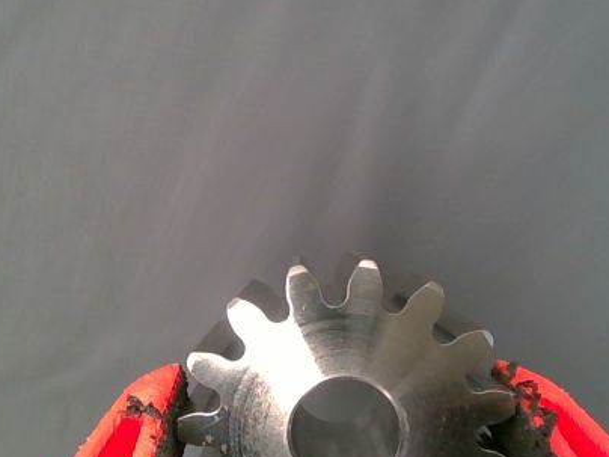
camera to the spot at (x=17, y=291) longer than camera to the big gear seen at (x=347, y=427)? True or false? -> true
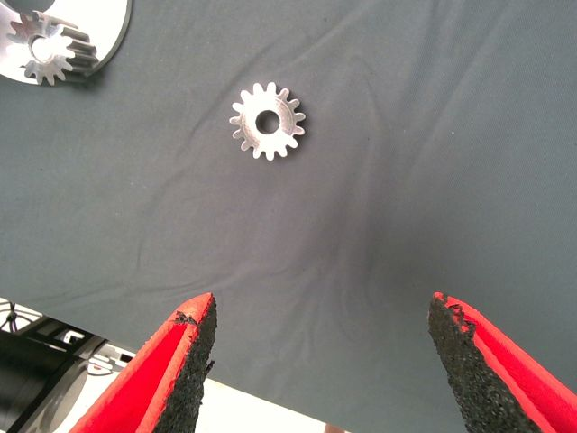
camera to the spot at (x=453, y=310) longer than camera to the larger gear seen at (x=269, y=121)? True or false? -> false
